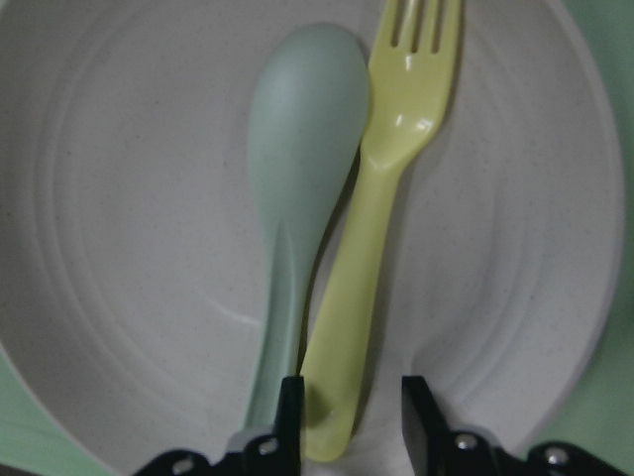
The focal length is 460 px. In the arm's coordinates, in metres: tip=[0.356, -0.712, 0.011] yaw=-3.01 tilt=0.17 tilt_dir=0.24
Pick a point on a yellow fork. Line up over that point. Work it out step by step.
Yellow fork: pixel (381, 229)
Spot straight below the gripper: (353, 405)
Gap right in the picture ≈ 0.011 m
Gap up in the picture ≈ 0.062 m
Picture right, in the arm's axes = (cos(yaw), sin(yaw)) = (cos(-3.01), sin(-3.01)) = (-0.991, -0.131)
Picture up, in the arm's axes = (-sin(yaw), cos(yaw)) = (0.131, -0.991)
Move = gap right · picture right + gap up · picture up = 0.011 · (-0.991, -0.131) + 0.062 · (0.131, -0.991) = (-0.003, -0.063) m
Target = tip + move = (0.356, -0.712) + (-0.003, -0.063) = (0.353, -0.775) m
Length of the move = √((-0.003)² + (-0.063)²) = 0.063 m
Already lined up (within 0.02 m)? 0.063 ≥ 0.02, so no
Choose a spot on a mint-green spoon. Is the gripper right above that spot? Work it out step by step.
Mint-green spoon: pixel (297, 149)
Spot straight below the gripper: (353, 405)
Gap right in the picture ≈ -0.013 m
Gap up in the picture ≈ 0.087 m
Picture right, in the arm's axes = (cos(yaw), sin(yaw)) = (cos(-3.01), sin(-3.01)) = (-0.991, -0.131)
Picture up, in the arm's axes = (-sin(yaw), cos(yaw)) = (0.131, -0.991)
Move = gap right · picture right + gap up · picture up = -0.013 · (-0.991, -0.131) + 0.087 · (0.131, -0.991) = (0.024, -0.085) m
Target = tip + move = (0.356, -0.712) + (0.024, -0.085) = (0.380, -0.797) m
Length of the move = √(0.024² + (-0.085)²) = 0.088 m
Lined up (within 0.02 m)? 0.088 ≥ 0.02, so no
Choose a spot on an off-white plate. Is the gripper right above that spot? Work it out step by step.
Off-white plate: pixel (128, 248)
Spot straight below the gripper: (353, 405)
Gap right in the picture ≈ -0.079 m
Gap up in the picture ≈ 0.056 m
Picture right, in the arm's axes = (cos(yaw), sin(yaw)) = (cos(-3.01), sin(-3.01)) = (-0.991, -0.131)
Picture up, in the arm's axes = (-sin(yaw), cos(yaw)) = (0.131, -0.991)
Move = gap right · picture right + gap up · picture up = -0.079 · (-0.991, -0.131) + 0.056 · (0.131, -0.991) = (0.086, -0.045) m
Target = tip + move = (0.356, -0.712) + (0.086, -0.045) = (0.442, -0.757) m
Length of the move = √(0.086² + (-0.045)²) = 0.097 m
Lined up (within 0.02 m)? 0.097 ≥ 0.02, so no
